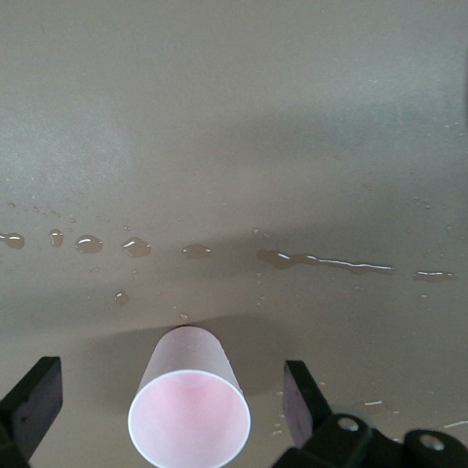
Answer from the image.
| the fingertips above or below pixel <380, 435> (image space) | above |
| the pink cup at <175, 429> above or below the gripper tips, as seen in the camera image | below |
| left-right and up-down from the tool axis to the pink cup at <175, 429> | 1 centimetre left and 9 centimetres down |
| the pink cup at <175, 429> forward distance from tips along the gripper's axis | 10 centimetres |
